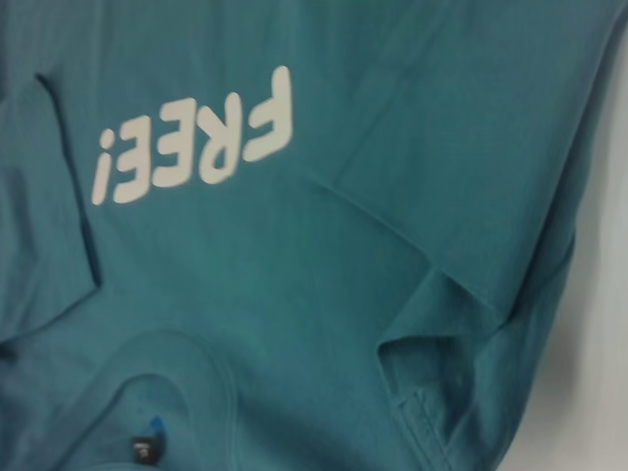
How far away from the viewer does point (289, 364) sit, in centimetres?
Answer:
29.9 cm
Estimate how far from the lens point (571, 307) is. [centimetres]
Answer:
23.1 cm
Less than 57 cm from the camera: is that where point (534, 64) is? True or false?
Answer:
true
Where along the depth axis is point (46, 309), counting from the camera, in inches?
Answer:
17.0 in
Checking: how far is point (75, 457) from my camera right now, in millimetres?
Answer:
389 mm
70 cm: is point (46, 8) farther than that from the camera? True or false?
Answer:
false
